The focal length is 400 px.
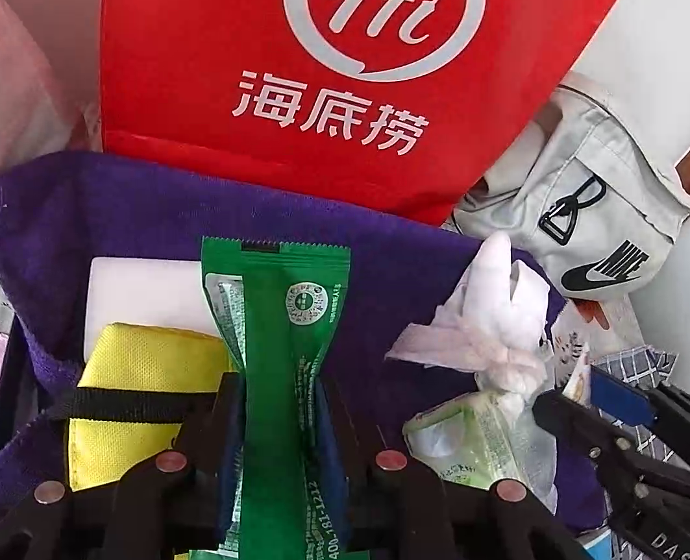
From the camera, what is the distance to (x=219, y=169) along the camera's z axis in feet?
0.656

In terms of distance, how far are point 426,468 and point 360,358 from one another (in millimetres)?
139

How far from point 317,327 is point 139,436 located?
0.222ft

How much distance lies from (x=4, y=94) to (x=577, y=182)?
35.7 centimetres

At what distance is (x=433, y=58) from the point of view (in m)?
0.160

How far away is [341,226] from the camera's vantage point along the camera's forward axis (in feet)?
0.759

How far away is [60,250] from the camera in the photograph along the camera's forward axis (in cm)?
14.3

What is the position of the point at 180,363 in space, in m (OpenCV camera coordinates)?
(-0.052, 0.027, 0.118)

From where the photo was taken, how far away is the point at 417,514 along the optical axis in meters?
0.066

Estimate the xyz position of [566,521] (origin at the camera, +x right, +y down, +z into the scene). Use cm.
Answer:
(14.8, 14.7, 19.0)

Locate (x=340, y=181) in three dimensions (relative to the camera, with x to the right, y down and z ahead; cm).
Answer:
(-0.2, -5.5, 22.1)

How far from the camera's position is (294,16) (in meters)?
0.134

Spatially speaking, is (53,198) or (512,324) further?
(512,324)

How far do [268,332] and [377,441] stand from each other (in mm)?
50

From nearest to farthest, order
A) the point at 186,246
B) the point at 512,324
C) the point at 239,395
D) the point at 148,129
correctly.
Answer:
the point at 239,395 < the point at 148,129 < the point at 186,246 < the point at 512,324

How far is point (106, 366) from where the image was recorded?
0.345 feet

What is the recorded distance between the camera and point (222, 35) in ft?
0.447

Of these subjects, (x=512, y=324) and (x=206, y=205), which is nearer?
(x=206, y=205)

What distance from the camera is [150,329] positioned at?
116mm

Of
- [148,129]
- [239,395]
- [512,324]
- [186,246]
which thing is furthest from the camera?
[512,324]

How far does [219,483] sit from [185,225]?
153 mm

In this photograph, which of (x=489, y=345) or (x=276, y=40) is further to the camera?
(x=489, y=345)

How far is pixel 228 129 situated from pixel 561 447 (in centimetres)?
28.8
